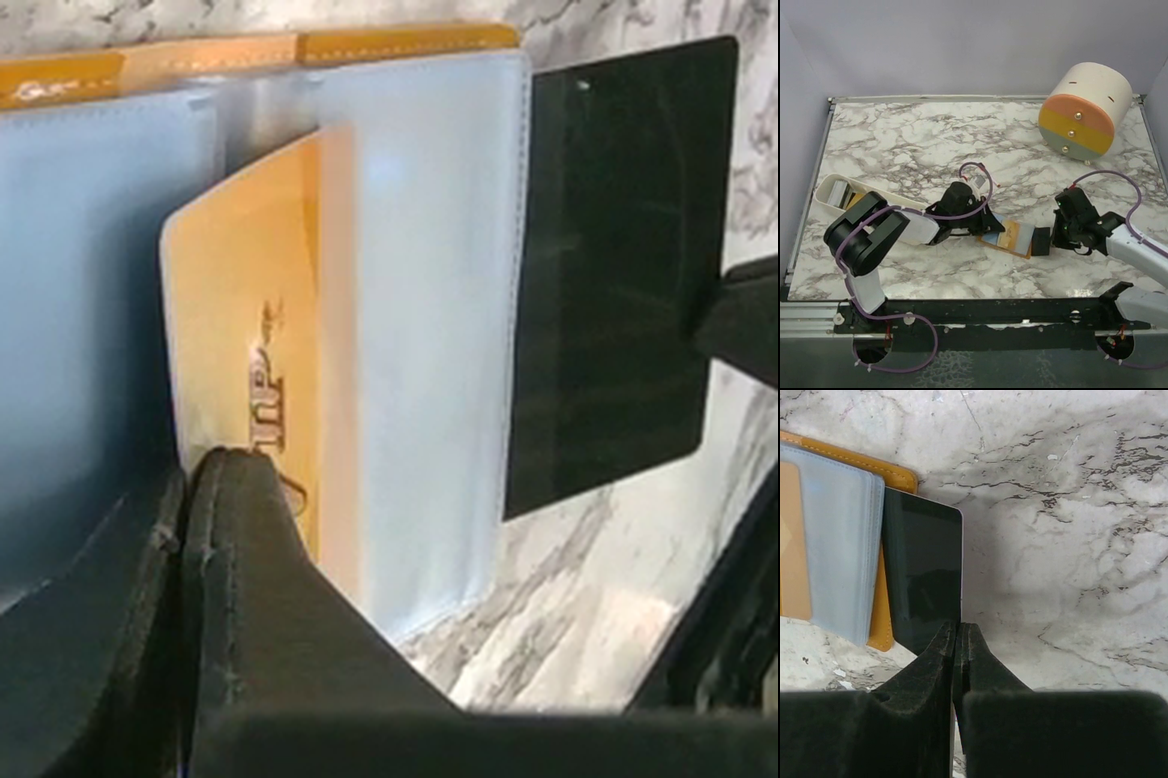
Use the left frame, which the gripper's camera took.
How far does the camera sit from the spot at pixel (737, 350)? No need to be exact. Roughly 25 centimetres.
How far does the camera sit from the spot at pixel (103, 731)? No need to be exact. Roughly 7 centimetres.
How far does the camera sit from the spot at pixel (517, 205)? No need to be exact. Roughly 20 centimetres.
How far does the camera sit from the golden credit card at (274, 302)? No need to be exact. Roughly 15 centimetres.
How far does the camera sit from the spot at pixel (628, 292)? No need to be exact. Roughly 24 centimetres.
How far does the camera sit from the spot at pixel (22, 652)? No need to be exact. Roughly 9 centimetres.
